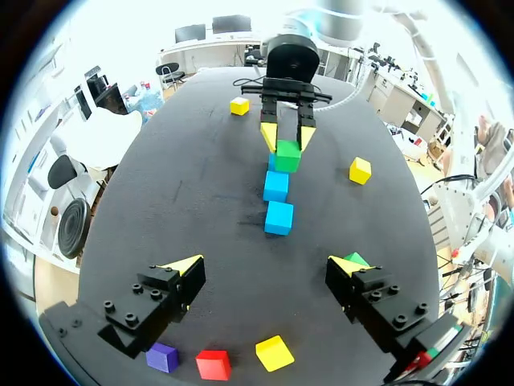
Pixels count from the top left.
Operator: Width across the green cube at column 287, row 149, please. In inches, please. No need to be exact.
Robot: Somewhere near 1in.
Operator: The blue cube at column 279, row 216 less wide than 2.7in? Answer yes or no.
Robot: yes
